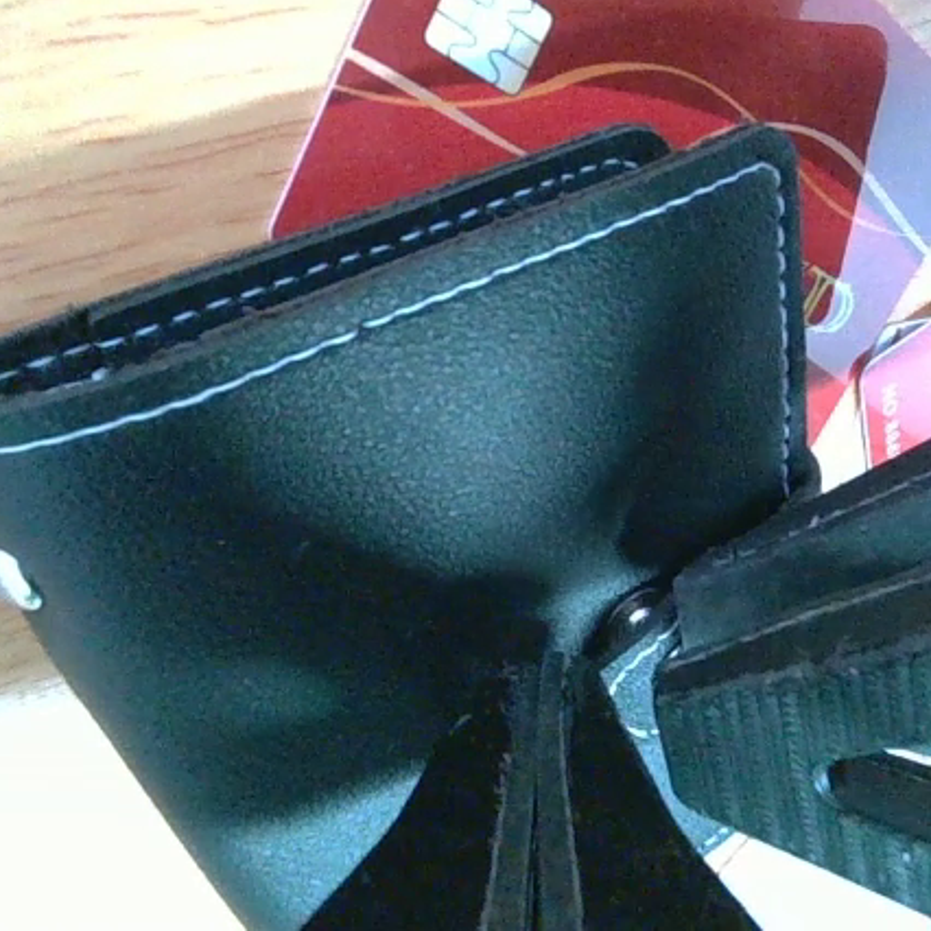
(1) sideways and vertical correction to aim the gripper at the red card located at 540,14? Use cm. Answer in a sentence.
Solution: Adjust 0.0 centimeters to the right and 7.0 centimeters up.
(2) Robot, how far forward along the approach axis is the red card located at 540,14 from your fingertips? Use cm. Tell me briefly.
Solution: Still 1.6 centimeters.
